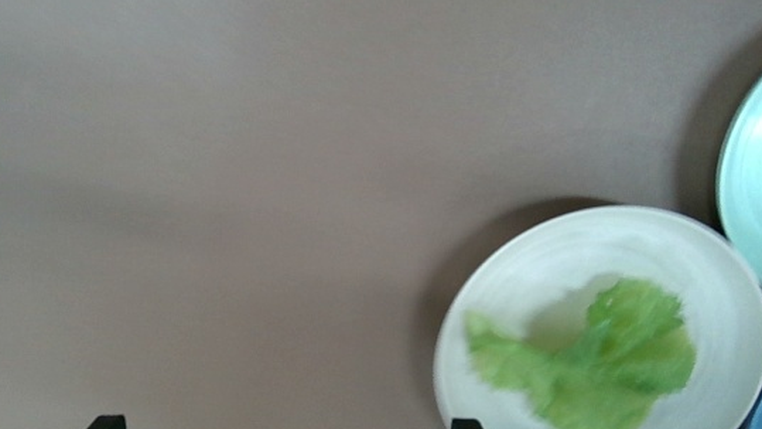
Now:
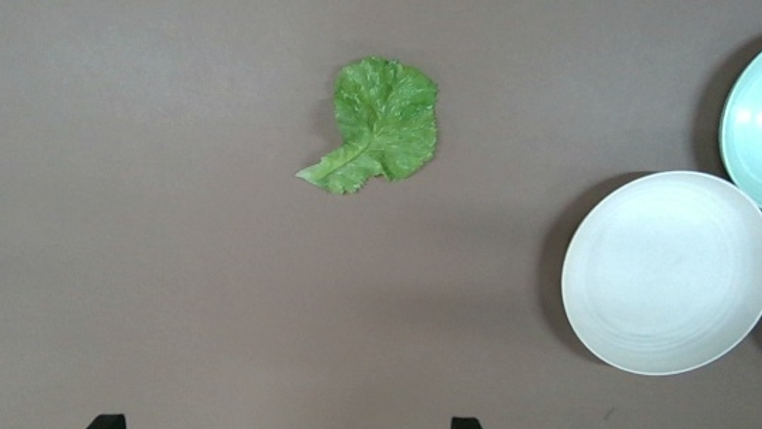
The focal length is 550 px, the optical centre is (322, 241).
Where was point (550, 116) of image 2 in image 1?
[463, 91]
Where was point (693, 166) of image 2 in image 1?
[671, 200]
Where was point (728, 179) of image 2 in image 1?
[719, 230]
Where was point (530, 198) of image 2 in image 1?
[416, 214]
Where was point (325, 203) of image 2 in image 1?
[108, 177]
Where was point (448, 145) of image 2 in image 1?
[299, 114]
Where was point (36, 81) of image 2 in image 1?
out of view
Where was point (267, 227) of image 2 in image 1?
[23, 200]
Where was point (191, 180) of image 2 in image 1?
out of view
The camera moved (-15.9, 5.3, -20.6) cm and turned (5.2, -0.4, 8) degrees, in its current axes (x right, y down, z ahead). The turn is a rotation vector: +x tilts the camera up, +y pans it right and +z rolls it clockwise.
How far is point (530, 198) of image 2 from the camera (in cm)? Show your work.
In image 1: (416, 214)
Lens distortion: small
Corrected for the turn = (416, 214) rotated by (-5.2, 0.4, -8) degrees = (419, 251)
Shift in x = 419 - 530 = -111 px
Pixels from centre = 419 - 322 = 97 px
Depth = (focal length × move right - pixels from centre × move ahead) / shift = (550 × (-15.9) - 97 × (-20.6)) / (-111) = (-8745 - (-1998.2)) / (-111) = -6746.8 / (-111) = 60.8 cm
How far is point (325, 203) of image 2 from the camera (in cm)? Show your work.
In image 1: (108, 177)
Lens distortion: small
Corrected for the turn = (108, 177) rotated by (-5.2, 0.4, -8) degrees = (110, 257)
Shift in x = 110 - 325 = -215 px
Pixels from centre = 110 - 322 = -212 px
Depth = (focal length × move right - pixels from centre × move ahead) / shift = (550 × (-15.9) - (-212) × (-20.6)) / (-215) = (-8745 - 4367.2) / (-215) = -13112.2 / (-215) = 61.0 cm
